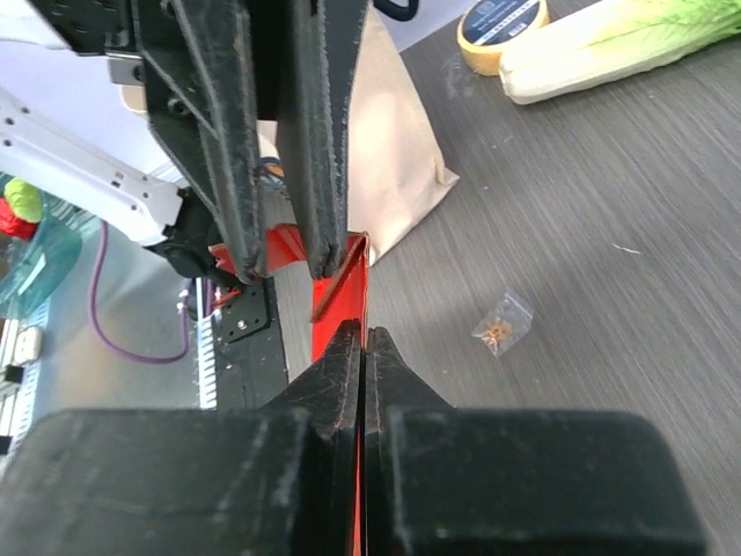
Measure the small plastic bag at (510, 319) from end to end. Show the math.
Actual size: about 5.5 cm
Opposite edges: (487, 345), (526, 302)
Size in the image = sqrt((526 - 487)^2 + (345 - 302)^2) = 58 px
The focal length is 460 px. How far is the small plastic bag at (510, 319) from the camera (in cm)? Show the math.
Distance from the camera = focal length * actual size / size in the image = 460 * 5.5 / 58 = 43.6 cm
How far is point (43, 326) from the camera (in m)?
0.786
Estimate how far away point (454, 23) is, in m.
0.632
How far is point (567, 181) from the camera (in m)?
0.464
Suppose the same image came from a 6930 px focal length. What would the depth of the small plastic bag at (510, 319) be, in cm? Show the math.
Distance from the camera = focal length * actual size / size in the image = 6930 * 5.5 / 58 = 657.2 cm
